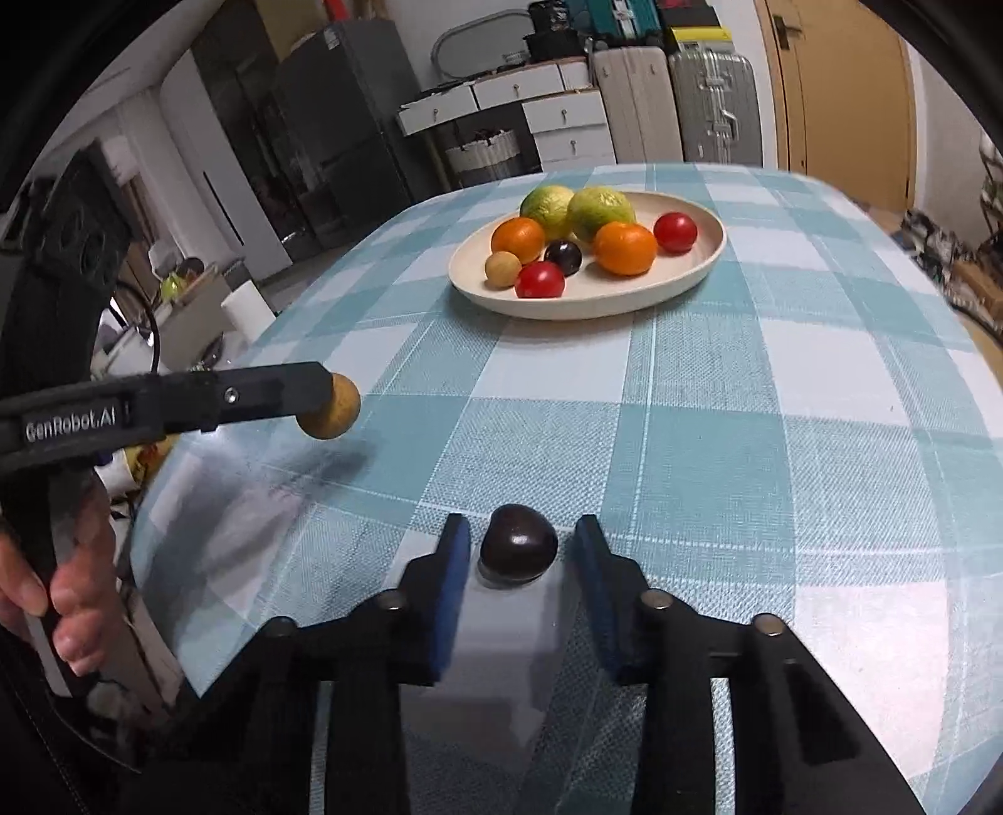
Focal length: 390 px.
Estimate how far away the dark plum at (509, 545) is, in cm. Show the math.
Real span ≈ 2.7 cm
Opposite edges: (484, 536), (553, 561)
Span in the image = sqrt((553 - 484)^2 + (561 - 536)^2) = 73 px
Distance from the camera = focal length * real span / span in the image = 390 * 2.7 / 73 = 14.4 cm
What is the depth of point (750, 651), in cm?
6.4
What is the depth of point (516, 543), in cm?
13.3
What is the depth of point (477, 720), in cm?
11.3
